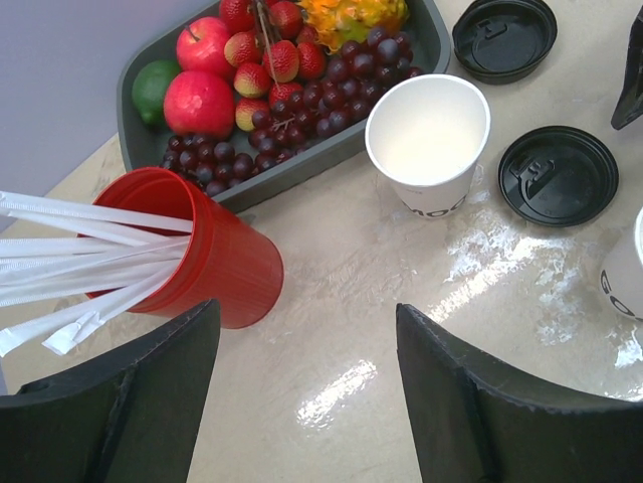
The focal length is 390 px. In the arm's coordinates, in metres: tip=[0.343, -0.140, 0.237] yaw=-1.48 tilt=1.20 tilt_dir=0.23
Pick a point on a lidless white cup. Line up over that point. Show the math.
Lidless white cup: pixel (429, 125)
Going straight down, the gripper lands at: (398, 349)
Gap right in the picture: about 0.048 m
Gap up in the picture: about 0.167 m
Picture right, in the arm's axes = (cos(yaw), sin(yaw)) = (cos(-1.48), sin(-1.48)) = (0.091, -0.996)
Picture up, in the arm's axes = (-sin(yaw), cos(yaw)) = (0.996, 0.091)
Move = gap right * picture right + gap up * picture up = 0.048 * (0.091, -0.996) + 0.167 * (0.996, 0.091) = (0.171, -0.033) m
New position = tip + move = (0.343, -0.140) + (0.171, -0.033) = (0.514, -0.173) m
Distance to move = sqrt(0.171^2 + (-0.033)^2) = 0.174 m
Lined up before the move (within 0.02 m)? 0.174 >= 0.02, so no
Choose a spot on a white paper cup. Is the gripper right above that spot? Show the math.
White paper cup: pixel (621, 272)
Going straight down, the gripper lands at: (398, 349)
Gap right in the picture: about 0.160 m
Gap up in the picture: about 0.041 m
Picture right, in the arm's axes = (cos(yaw), sin(yaw)) = (cos(-1.48), sin(-1.48)) = (0.091, -0.996)
Picture up, in the arm's axes = (-sin(yaw), cos(yaw)) = (0.996, 0.091)
Move = gap right * picture right + gap up * picture up = 0.160 * (0.091, -0.996) + 0.041 * (0.996, 0.091) = (0.055, -0.156) m
New position = tip + move = (0.343, -0.140) + (0.055, -0.156) = (0.398, -0.296) m
Distance to move = sqrt(0.055^2 + (-0.156)^2) = 0.165 m
Lined up (within 0.02 m)? 0.165 >= 0.02, so no
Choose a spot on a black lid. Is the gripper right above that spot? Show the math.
Black lid: pixel (503, 37)
Going straight down, the gripper lands at: (398, 349)
Gap right in the picture: about 0.126 m
Gap up in the picture: about 0.294 m
Picture right, in the arm's axes = (cos(yaw), sin(yaw)) = (cos(-1.48), sin(-1.48)) = (0.091, -0.996)
Picture up, in the arm's axes = (-sin(yaw), cos(yaw)) = (0.996, 0.091)
Move = gap right * picture right + gap up * picture up = 0.126 * (0.091, -0.996) + 0.294 * (0.996, 0.091) = (0.304, -0.099) m
New position = tip + move = (0.343, -0.140) + (0.304, -0.099) = (0.647, -0.239) m
Distance to move = sqrt(0.304^2 + (-0.099)^2) = 0.320 m
Lined up (within 0.02 m)? 0.320 >= 0.02, so no
